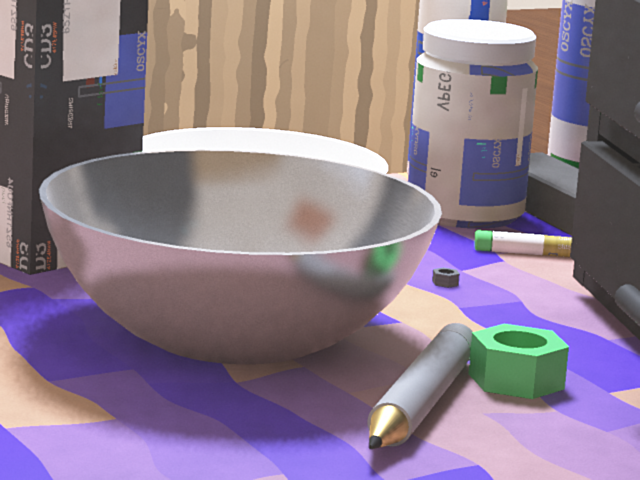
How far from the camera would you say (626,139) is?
3.316 ft

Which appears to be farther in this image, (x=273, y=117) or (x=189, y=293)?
(x=273, y=117)

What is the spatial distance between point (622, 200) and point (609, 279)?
0.04 meters

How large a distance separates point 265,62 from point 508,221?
0.47 m

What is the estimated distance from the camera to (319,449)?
82.9cm

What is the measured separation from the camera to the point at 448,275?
1.05 m

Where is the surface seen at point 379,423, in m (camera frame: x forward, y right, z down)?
(0.822, 0.024, 0.074)

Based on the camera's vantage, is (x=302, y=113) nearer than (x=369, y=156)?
No

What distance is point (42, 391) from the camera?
87.3 cm

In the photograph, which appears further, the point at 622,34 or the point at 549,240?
the point at 549,240

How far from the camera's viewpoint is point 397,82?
1.67 meters

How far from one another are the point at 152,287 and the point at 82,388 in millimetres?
54

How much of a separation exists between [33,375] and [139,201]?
0.15m

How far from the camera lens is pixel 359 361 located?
0.94 metres

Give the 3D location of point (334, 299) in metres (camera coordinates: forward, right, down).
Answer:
(0.881, 0.006, 0.026)

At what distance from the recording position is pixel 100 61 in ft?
3.38

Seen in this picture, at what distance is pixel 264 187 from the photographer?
1029 mm

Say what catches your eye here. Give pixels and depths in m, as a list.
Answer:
- marker [419,387]: 0.856 m
- bowl [239,217]: 1.026 m
